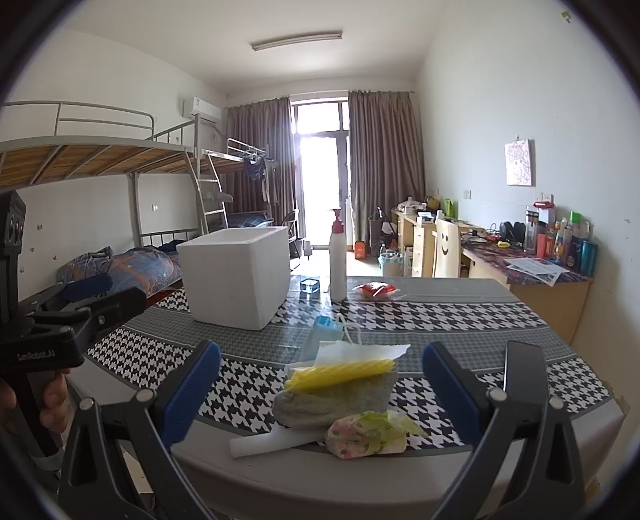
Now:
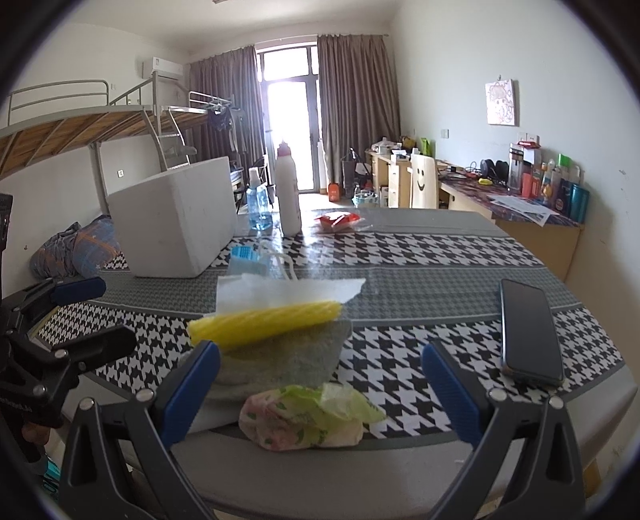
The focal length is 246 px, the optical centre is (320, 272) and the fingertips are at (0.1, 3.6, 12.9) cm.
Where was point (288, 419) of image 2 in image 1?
[362, 433]
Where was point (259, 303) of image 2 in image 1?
[344, 360]
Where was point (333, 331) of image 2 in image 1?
[387, 379]
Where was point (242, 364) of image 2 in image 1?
[323, 400]
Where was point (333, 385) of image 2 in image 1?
[393, 411]
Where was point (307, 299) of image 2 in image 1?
[373, 357]
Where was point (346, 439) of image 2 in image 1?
[396, 448]
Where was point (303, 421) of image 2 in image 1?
[373, 434]
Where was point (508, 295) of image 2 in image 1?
[511, 351]
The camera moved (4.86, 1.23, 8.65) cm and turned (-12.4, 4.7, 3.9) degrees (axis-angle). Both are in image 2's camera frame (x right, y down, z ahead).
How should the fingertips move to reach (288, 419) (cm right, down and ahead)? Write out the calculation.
Match in image 1: (362, 433)
Lens distortion: too large to triangulate
Estimated depth ≈ 12.6 cm
Right of the camera ≈ -1.9 cm
Down from the camera ≈ 8.7 cm
From the fingertips = (right, down, depth) − fingertips = (-1.9, 8.7, 12.6) − (0.1, 3.6, 12.9) = (-2.0, 5.1, -0.3) cm
Would the fingertips close on that exact spot? no
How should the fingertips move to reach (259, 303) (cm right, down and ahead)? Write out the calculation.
Match in image 1: (344, 360)
Lens distortion: small
Without the rotation = (344, 360) rotated by (12.4, -4.7, -3.9) degrees = (327, 302)
Shift in x = 327 − 259 = 68 px
Pixels from centre = 327 − 320 = 7 px
Depth = (focal length × move right − pixels from centre × move ahead) / shift = (246 × 4.86 − 7 × 8.65) / 68 = (1195.56 − 60.55) / 68 = 1135.01 / 68 = 16.7 cm
Right of the camera ≈ -4.3 cm
Down from the camera ≈ 2.2 cm
From the fingertips = (right, down, depth) − fingertips = (-4.3, 2.2, 16.7) − (0.1, 3.6, 12.9) = (-4.4, -1.4, 3.8) cm
Would the fingertips close on that exact spot? no
